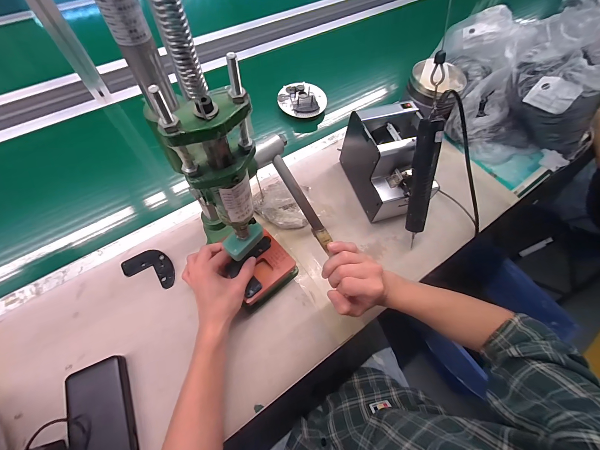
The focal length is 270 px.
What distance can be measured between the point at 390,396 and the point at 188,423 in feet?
1.316

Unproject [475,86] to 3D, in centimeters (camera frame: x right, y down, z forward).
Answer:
(41.8, -33.0, 63.3)

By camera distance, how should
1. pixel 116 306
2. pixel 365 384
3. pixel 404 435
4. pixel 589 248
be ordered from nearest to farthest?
pixel 404 435 < pixel 116 306 < pixel 365 384 < pixel 589 248

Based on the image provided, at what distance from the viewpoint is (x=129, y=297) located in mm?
461

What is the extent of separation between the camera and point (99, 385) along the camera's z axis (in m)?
0.381

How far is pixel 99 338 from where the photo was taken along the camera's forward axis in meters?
0.431

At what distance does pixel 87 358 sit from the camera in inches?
16.46

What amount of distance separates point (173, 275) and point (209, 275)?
132mm

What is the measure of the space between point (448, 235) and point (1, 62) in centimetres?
219.8

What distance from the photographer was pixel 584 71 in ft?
1.664

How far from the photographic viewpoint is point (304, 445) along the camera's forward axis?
0.505m

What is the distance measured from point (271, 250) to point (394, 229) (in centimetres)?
25.8

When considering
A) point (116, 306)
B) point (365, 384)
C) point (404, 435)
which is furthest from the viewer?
point (365, 384)

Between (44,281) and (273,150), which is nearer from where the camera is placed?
(273,150)

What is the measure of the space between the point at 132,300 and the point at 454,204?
2.164 ft

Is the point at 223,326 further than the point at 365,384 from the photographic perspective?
No

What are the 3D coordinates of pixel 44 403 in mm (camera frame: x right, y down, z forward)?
(-365, 256, 382)

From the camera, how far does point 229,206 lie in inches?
11.27

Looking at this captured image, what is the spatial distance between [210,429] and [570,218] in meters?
1.190

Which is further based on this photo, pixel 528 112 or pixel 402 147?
pixel 528 112

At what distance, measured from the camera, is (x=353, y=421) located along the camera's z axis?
51.3cm

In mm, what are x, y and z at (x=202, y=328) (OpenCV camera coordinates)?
(-136, 145, 374)

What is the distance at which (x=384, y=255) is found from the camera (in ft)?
1.703
